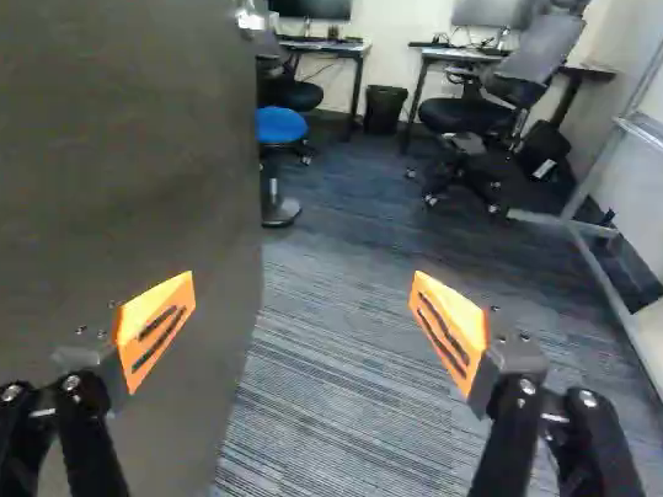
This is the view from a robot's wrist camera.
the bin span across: 0.32 m.
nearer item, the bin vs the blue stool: The blue stool.
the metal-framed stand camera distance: 1.32 m.
